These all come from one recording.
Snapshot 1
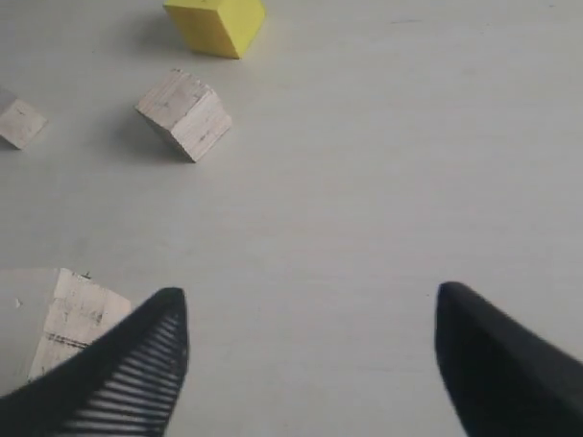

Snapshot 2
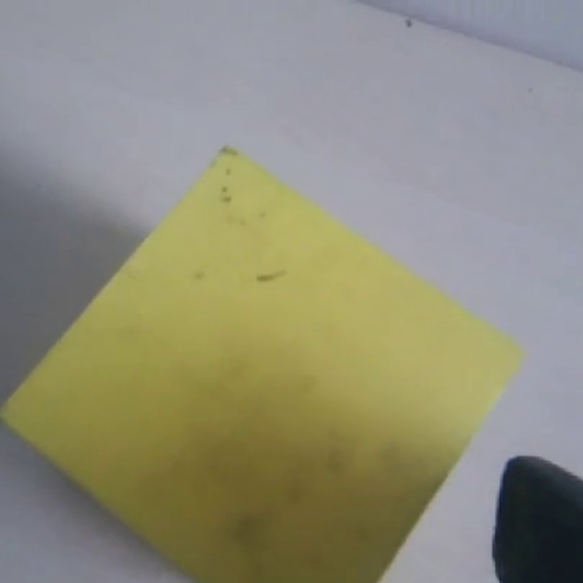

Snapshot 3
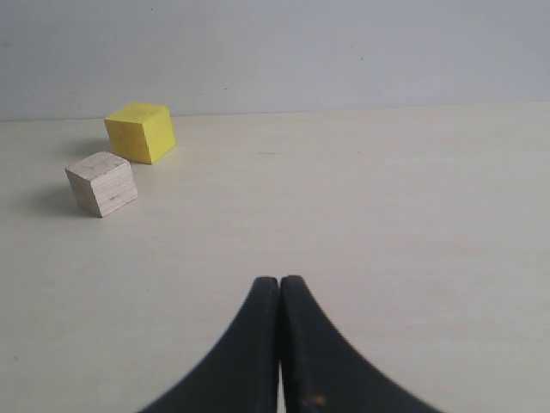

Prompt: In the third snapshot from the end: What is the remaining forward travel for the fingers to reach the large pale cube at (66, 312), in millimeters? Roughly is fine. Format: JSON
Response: {"value_mm": 147}

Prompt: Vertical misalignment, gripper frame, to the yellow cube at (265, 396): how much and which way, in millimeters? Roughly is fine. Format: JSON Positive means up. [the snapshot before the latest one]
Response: {"up_mm": 25}

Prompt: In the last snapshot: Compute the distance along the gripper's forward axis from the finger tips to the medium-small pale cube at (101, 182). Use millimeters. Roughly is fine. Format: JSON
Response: {"value_mm": 333}

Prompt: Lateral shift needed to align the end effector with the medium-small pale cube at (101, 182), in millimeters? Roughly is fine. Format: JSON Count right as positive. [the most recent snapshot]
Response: {"right_mm": -182}

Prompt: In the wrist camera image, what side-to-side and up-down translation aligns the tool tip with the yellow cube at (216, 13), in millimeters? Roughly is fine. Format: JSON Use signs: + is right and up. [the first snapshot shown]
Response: {"right_mm": -75, "up_mm": 72}

